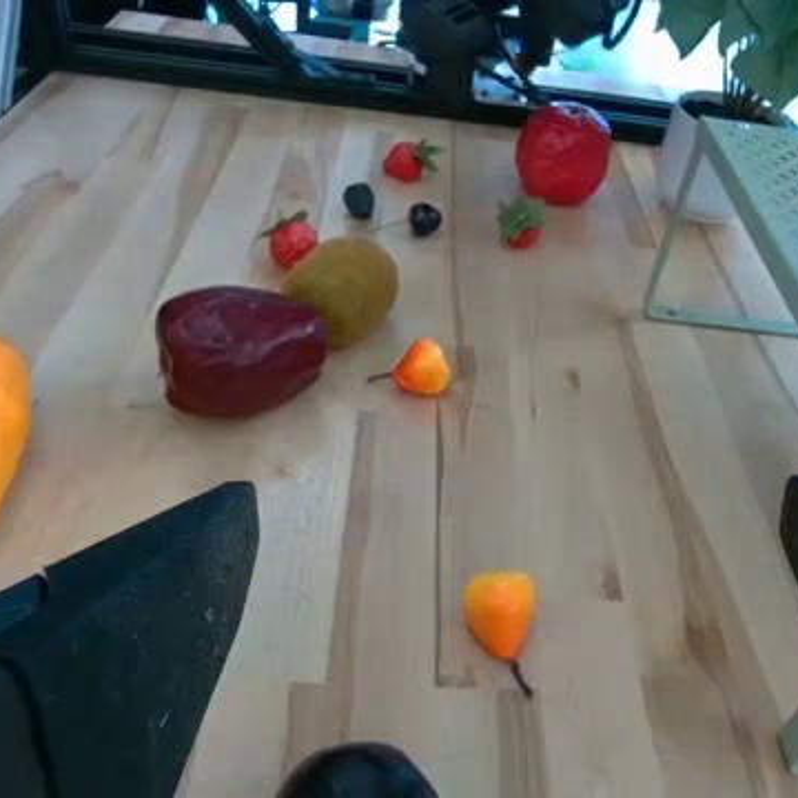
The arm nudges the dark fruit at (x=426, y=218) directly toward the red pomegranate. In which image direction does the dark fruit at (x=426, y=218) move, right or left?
right
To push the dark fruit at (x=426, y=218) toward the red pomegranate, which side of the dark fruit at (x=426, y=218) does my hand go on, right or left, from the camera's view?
left
